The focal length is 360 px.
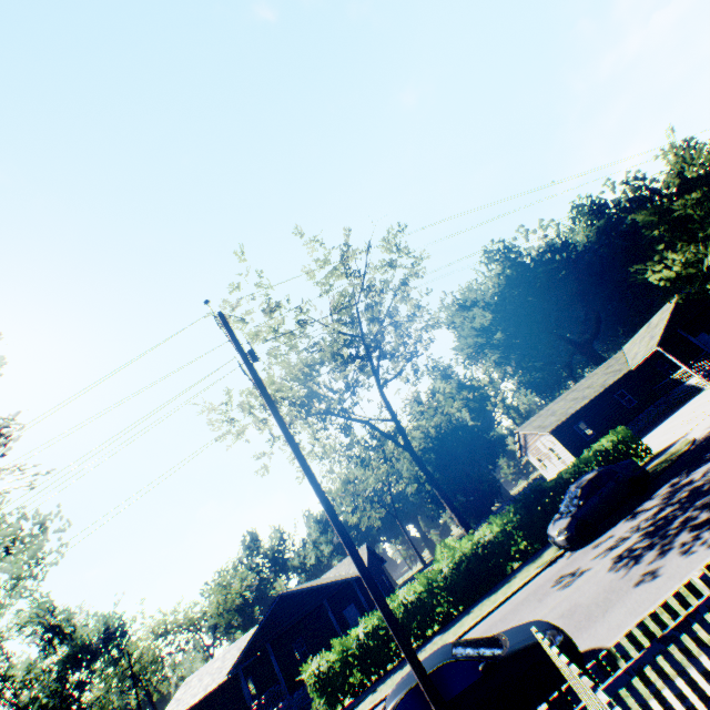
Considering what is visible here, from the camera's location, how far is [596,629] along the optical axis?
7.92 m

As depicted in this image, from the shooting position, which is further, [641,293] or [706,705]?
[641,293]

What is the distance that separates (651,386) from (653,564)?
31498 millimetres

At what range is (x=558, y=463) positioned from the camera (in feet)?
115

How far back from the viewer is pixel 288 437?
8930mm

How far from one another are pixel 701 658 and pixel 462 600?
47.7 ft

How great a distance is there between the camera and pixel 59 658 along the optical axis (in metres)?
64.4

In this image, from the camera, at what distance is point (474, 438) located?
59969 millimetres

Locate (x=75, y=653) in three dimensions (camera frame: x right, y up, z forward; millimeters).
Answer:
(-50030, -53610, 63656)

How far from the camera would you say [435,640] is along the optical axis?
16.0 m

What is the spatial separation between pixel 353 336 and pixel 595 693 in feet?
72.4

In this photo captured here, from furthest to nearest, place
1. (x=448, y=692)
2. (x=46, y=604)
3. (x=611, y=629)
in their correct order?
1. (x=46, y=604)
2. (x=611, y=629)
3. (x=448, y=692)

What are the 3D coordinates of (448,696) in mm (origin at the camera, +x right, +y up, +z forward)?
(1753, -6377, 6637)

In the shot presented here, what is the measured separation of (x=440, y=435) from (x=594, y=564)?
153 feet

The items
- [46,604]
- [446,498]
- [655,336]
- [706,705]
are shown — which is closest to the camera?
[706,705]

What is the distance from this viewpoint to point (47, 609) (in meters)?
67.8

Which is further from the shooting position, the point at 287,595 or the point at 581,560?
the point at 287,595

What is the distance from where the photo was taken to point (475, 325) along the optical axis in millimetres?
60406

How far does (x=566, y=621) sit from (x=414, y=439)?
5003 centimetres

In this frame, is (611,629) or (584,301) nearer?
(611,629)

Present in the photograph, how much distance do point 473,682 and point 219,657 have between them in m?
38.6

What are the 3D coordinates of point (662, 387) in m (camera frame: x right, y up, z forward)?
(27.44, -2.92, 31.64)

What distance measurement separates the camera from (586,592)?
390 inches
